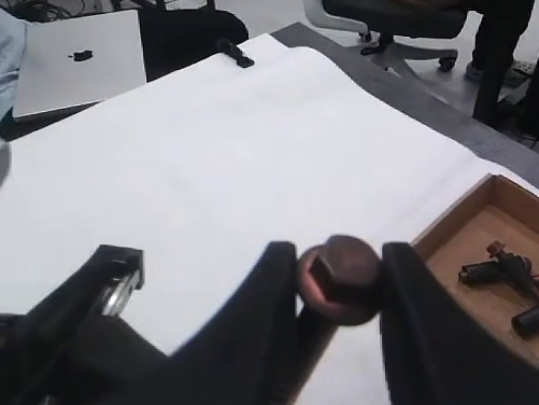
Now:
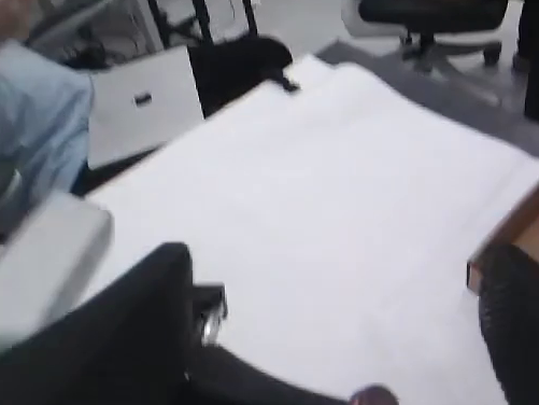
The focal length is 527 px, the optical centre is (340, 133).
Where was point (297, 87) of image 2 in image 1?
[250, 62]
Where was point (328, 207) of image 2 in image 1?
[269, 183]
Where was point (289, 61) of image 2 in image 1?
[245, 39]
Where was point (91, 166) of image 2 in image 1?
[16, 114]
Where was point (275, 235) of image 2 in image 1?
[210, 206]
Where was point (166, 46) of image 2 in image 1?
[115, 9]
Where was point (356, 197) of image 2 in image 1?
[299, 177]
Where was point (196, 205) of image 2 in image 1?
[126, 167]
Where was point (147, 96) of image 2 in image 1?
[88, 53]
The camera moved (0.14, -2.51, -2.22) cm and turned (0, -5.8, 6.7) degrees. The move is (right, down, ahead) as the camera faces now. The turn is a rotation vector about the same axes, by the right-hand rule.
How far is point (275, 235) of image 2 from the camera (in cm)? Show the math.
In image 1: (210, 206)
Lens distortion: small
Without the rotation = (210, 206) rotated by (0, 5.8, -6.7) degrees = (274, 216)
Parallax in y = 216 - 235 = -19 px
Pixels from centre = 216 - 133 = 83 px
Depth = (focal length * move down - pixels from centre * move ahead) / parallax = (527 * (-2.51) - 83 * (-2.22)) / (-19) = (-1322.77 - (-184.26)) / (-19) = -1138.51 / (-19) = 59.9 cm
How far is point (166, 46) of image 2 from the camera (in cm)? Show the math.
In image 1: (115, 9)
Lens distortion: small
Without the rotation = (115, 9) rotated by (0, 5.8, -6.7) degrees = (163, 37)
Parallax in y = 37 - 46 = -9 px, too small to triangulate
Depth ~ 240.3 cm
